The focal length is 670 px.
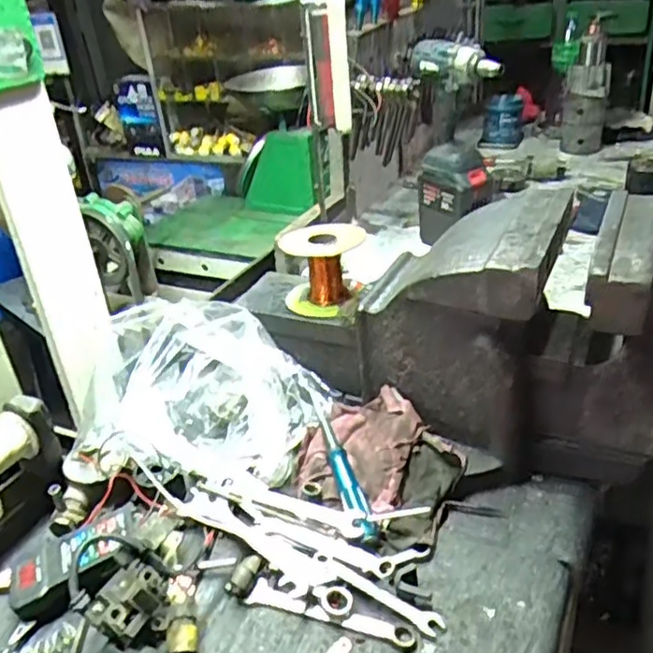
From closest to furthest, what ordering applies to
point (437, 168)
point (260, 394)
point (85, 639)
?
1. point (85, 639)
2. point (260, 394)
3. point (437, 168)

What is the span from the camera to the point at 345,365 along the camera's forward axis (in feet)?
2.520

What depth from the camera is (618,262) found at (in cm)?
54.8

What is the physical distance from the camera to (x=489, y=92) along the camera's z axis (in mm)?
1529

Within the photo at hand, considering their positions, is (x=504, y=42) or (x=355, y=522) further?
(x=504, y=42)

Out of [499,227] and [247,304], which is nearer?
[499,227]

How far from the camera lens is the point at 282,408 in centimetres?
73.6

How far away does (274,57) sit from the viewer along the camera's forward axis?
5.362ft

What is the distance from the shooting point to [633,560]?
129.5cm

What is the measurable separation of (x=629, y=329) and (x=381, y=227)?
77.0cm

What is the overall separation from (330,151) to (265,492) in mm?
698

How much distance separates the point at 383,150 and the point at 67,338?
0.648 metres

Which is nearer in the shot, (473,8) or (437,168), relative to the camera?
(437,168)

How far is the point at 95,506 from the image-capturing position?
2.277 ft

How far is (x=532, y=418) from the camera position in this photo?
27.11 inches

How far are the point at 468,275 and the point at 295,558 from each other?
0.310 meters

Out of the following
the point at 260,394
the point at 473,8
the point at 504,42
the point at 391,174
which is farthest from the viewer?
the point at 504,42

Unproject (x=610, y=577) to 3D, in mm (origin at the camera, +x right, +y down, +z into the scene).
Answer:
(548, 485, 1285)

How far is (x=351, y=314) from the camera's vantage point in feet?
2.343

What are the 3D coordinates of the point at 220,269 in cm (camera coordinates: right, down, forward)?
(-23.8, -12.7, 149.1)

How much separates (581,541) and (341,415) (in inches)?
10.62

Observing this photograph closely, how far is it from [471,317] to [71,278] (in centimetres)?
59.3

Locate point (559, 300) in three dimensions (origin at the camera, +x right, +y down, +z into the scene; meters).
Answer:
(0.354, -0.039, 1.011)
